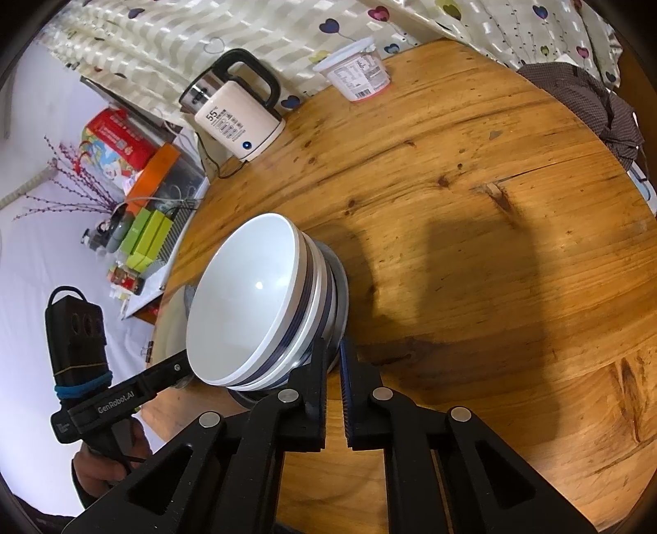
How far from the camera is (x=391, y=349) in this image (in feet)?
0.494

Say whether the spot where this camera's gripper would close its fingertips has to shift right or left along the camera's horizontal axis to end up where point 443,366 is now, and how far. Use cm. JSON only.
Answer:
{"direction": "right", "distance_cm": 6.4}

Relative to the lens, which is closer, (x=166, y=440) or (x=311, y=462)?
(x=311, y=462)

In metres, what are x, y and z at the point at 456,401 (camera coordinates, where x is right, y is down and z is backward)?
(0.070, 0.066, -0.112)

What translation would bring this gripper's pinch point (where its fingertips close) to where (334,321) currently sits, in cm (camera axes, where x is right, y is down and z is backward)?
(0.2, -1.4, -0.3)

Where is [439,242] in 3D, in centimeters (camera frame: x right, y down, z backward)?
(7.7, -2.5, -16.1)

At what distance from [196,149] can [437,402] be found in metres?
0.974

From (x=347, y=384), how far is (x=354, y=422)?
0.058 feet

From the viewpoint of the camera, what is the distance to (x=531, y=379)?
0.092m

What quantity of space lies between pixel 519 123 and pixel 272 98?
0.486 meters

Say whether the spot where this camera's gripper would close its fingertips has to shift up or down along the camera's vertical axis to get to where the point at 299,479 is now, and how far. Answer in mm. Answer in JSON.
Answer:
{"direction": "down", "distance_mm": 109}

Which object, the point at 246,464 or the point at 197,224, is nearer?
the point at 246,464

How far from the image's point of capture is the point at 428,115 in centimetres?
22.7

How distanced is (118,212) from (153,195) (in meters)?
0.137

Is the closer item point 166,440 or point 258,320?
point 258,320

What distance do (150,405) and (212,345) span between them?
373 millimetres

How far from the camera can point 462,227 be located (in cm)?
15.4

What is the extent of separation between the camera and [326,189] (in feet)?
0.888

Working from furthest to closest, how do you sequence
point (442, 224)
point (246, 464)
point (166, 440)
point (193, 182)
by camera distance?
point (193, 182) > point (166, 440) > point (442, 224) > point (246, 464)

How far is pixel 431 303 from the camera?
0.483ft

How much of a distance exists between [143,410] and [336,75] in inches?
27.62

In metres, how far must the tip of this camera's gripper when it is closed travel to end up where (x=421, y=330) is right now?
0.058

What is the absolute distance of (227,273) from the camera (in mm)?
176

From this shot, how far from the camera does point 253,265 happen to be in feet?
0.564

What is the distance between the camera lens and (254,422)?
0.206 ft

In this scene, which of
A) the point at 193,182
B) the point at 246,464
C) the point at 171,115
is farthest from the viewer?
the point at 193,182

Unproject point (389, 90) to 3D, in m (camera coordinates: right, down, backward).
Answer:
(0.097, -0.297, -0.309)
